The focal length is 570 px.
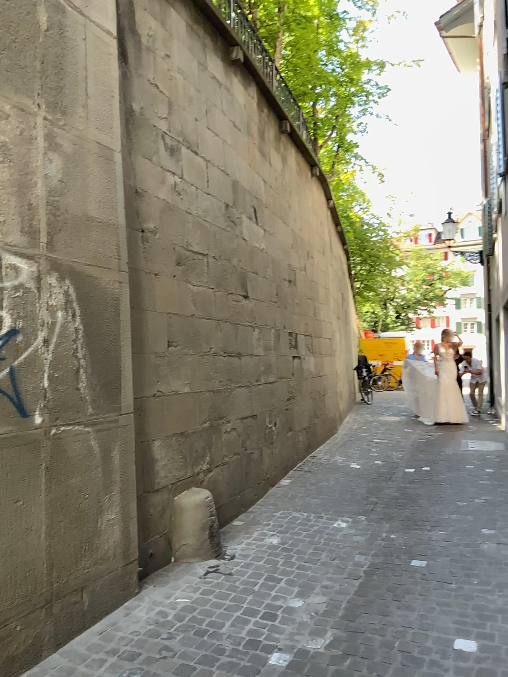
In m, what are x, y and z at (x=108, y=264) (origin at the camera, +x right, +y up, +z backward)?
(-0.89, 0.44, -3.43)

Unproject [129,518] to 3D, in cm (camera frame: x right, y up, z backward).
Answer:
(-79, -114, -355)

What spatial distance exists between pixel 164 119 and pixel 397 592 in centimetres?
369

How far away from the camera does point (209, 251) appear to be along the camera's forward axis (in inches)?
193

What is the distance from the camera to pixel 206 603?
3.36 meters

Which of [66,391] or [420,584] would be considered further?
[420,584]

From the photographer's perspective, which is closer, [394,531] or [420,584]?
[420,584]

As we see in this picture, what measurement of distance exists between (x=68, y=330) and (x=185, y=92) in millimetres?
2642

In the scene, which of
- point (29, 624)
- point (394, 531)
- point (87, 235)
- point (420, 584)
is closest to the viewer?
point (29, 624)

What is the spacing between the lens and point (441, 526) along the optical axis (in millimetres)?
4508

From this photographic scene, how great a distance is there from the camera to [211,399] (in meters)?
4.77

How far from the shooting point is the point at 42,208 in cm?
292

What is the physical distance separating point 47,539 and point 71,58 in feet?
8.67

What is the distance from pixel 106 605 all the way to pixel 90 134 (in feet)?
8.99

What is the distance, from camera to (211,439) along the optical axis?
186 inches

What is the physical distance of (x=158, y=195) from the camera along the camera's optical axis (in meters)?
4.18

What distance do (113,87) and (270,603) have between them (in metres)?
3.31

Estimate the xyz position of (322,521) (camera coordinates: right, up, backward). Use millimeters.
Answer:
(573, -1561, -4781)

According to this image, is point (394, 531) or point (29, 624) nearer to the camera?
point (29, 624)

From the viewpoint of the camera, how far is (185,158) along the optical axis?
4.62 metres

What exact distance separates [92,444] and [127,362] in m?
0.55

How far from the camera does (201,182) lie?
16.0 ft

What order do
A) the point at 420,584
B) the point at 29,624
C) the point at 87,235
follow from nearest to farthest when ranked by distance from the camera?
the point at 29,624, the point at 87,235, the point at 420,584
